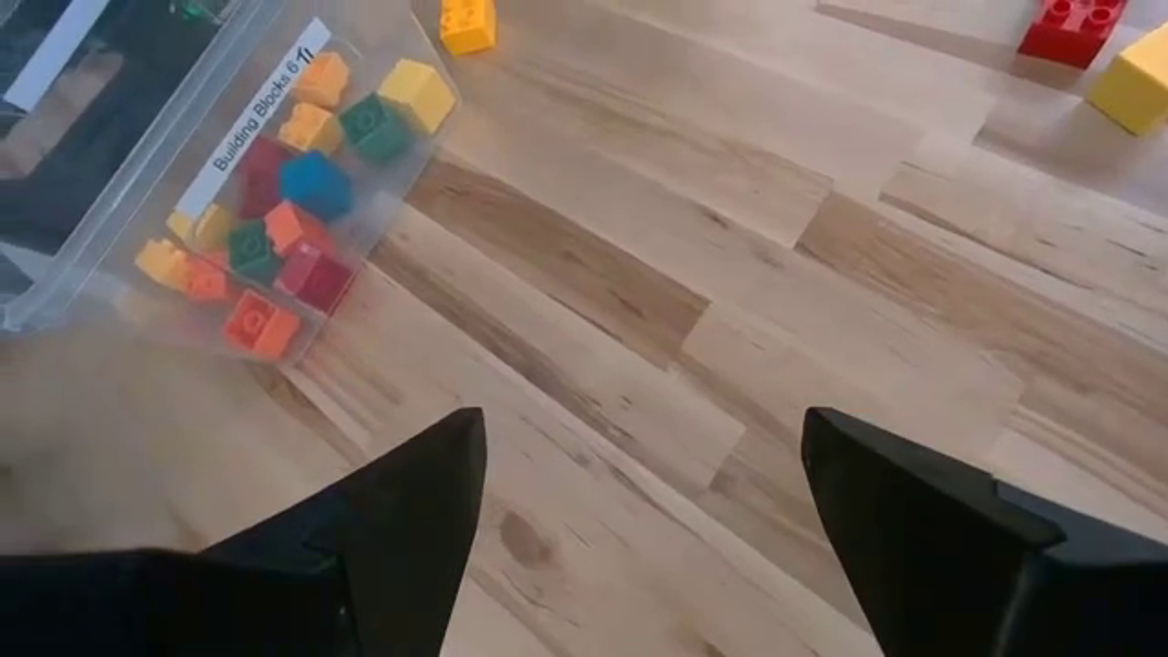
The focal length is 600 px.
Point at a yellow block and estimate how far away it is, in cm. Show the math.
Pixel: (415, 90)
Endpoints: (401, 113), (439, 73)
Apparent size = sqrt((439 - 401)^2 + (113 - 73)^2) = 55 px
Actual size ≈ 3.5 cm
Distance from the camera = focal length * actual size / apparent size = 600 * 3.5 / 55 = 38.2 cm
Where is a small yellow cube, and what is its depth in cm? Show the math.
Pixel: (311, 130)
Endpoints: (304, 150), (321, 108)
Apparent size = sqrt((321 - 304)^2 + (150 - 108)^2) = 45 px
Actual size ≈ 2.4 cm
Distance from the camera = focal length * actual size / apparent size = 600 * 2.4 / 45 = 32.0 cm
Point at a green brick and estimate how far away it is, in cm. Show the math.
Pixel: (378, 135)
Endpoints: (354, 105), (396, 156)
Apparent size = sqrt((396 - 354)^2 + (156 - 105)^2) = 66 px
Actual size ≈ 3.7 cm
Distance from the camera = focal length * actual size / apparent size = 600 * 3.7 / 66 = 33.6 cm
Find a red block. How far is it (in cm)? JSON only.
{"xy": [1052, 44], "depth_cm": 28.5}
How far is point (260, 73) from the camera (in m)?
0.282
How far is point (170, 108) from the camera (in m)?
0.265
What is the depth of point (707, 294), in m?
0.306
